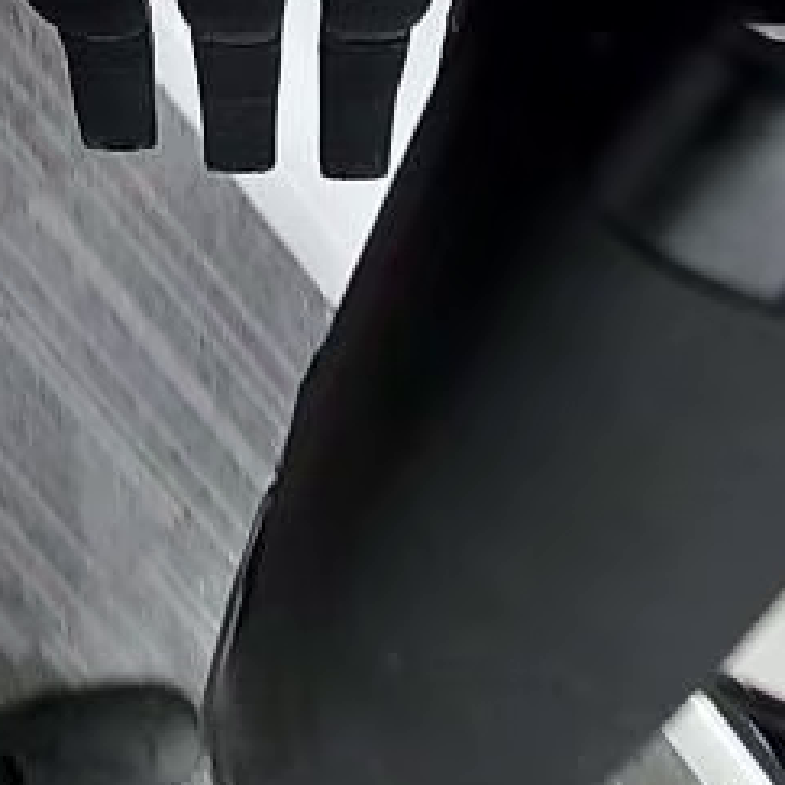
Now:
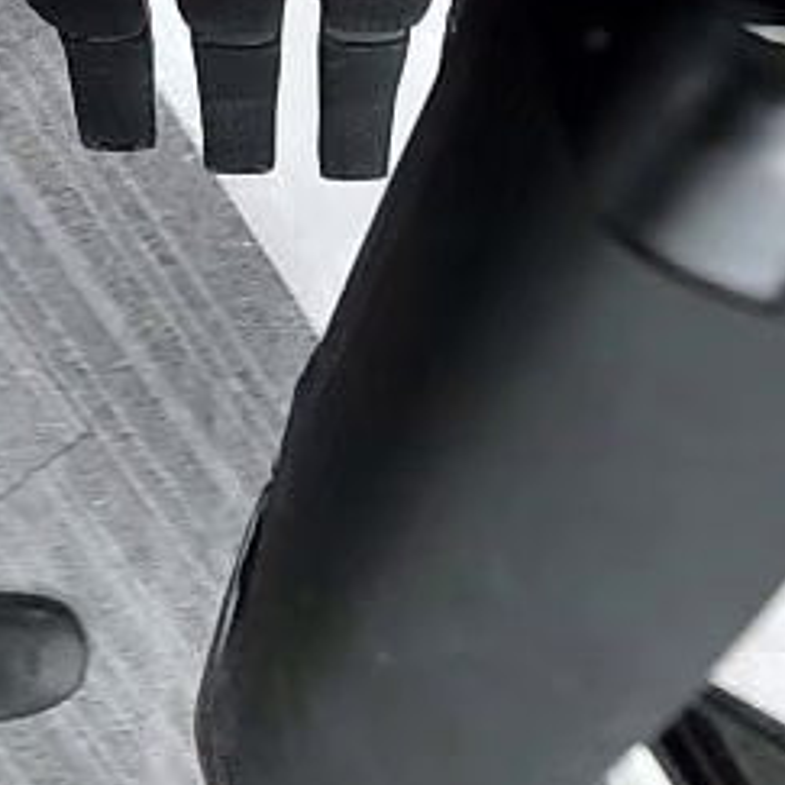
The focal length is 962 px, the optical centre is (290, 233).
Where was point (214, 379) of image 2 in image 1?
hidden
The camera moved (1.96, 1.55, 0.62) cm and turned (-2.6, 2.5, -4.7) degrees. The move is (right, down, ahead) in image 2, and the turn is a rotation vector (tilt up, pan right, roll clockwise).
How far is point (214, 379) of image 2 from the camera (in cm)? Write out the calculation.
Same point in image 1: hidden, so can't triangulate
Depth ≈ 57.5 cm
